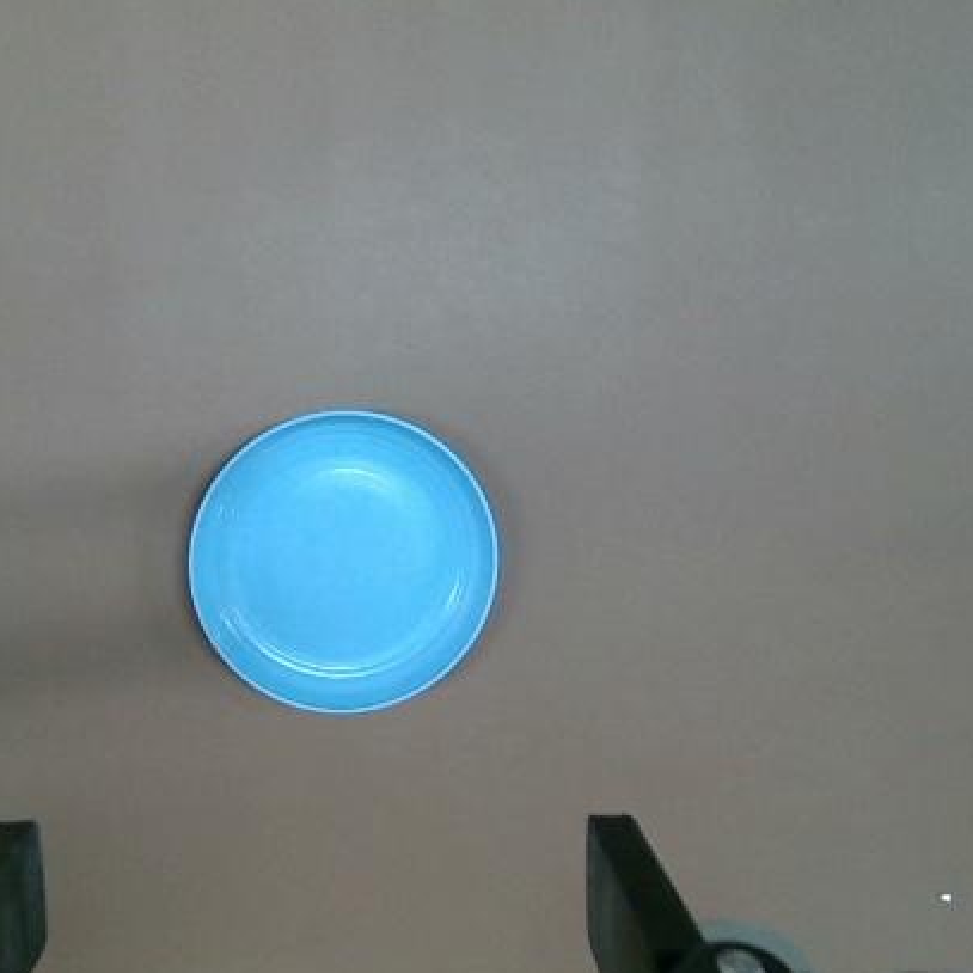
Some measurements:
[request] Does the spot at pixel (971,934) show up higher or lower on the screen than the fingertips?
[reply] Lower.
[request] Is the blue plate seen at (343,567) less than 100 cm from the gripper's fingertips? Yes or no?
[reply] Yes.
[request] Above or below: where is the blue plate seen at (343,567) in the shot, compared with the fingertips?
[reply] Above.
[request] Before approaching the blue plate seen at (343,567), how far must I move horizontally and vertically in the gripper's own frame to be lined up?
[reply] 0.8 cm to the left, 4.0 cm down.
